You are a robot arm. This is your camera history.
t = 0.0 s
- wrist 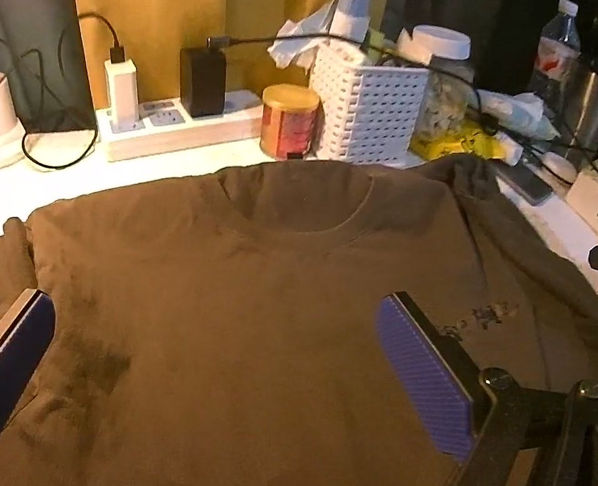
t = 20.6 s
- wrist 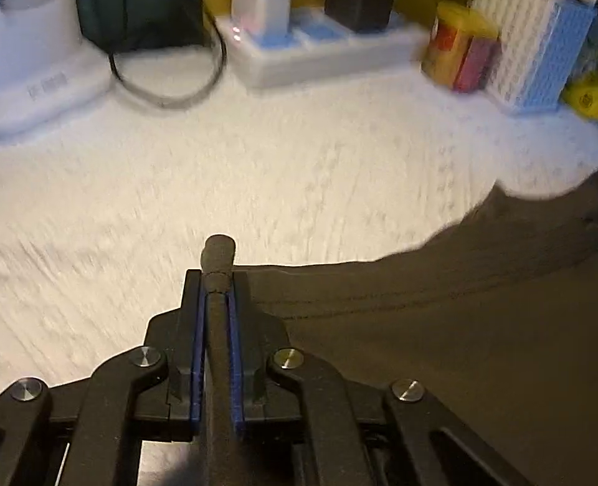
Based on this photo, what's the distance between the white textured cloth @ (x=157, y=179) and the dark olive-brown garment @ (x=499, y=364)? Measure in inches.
7.1 inches
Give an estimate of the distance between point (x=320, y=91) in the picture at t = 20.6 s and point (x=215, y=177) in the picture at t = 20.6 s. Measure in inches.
4.3 inches
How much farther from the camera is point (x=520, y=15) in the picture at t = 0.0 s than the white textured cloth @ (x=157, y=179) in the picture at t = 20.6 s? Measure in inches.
20.5 inches
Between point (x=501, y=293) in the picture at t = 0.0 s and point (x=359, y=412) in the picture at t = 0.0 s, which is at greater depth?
point (x=501, y=293) in the picture at t = 0.0 s
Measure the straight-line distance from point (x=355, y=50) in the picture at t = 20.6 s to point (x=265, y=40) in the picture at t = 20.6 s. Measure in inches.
2.7 inches
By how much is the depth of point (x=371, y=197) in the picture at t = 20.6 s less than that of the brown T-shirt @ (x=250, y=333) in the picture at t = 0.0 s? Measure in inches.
1.3 inches
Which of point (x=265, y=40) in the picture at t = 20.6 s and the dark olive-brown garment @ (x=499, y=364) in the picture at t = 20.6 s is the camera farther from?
point (x=265, y=40) in the picture at t = 20.6 s
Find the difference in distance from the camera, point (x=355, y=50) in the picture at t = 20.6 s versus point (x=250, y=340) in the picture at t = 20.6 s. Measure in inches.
6.4 inches
